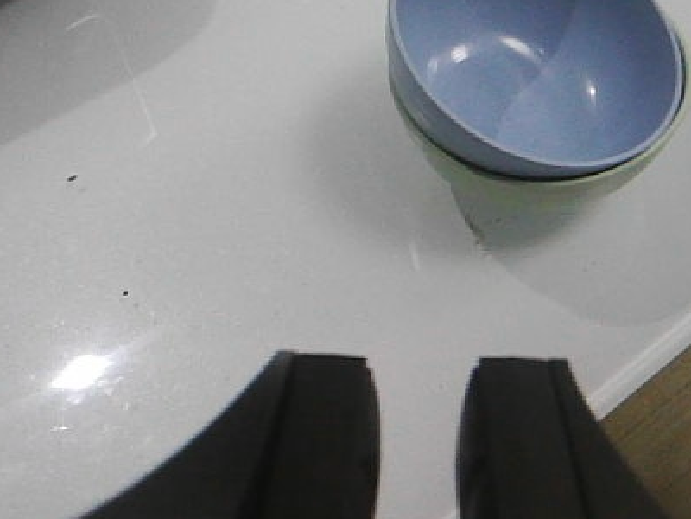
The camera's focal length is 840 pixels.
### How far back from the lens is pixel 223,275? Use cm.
40.1 cm from the camera.

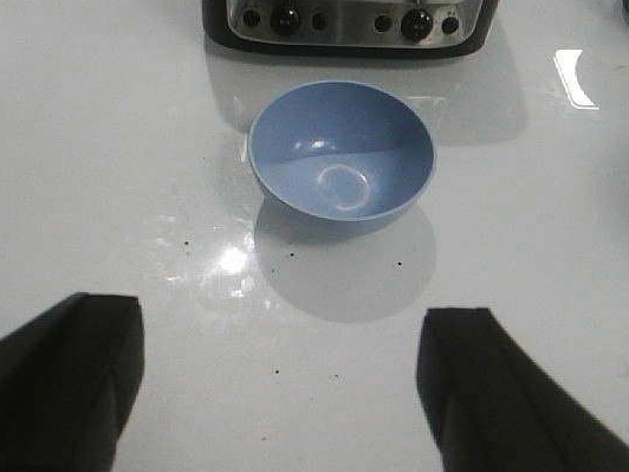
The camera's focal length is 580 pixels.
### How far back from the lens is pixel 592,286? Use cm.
42.7 cm from the camera.

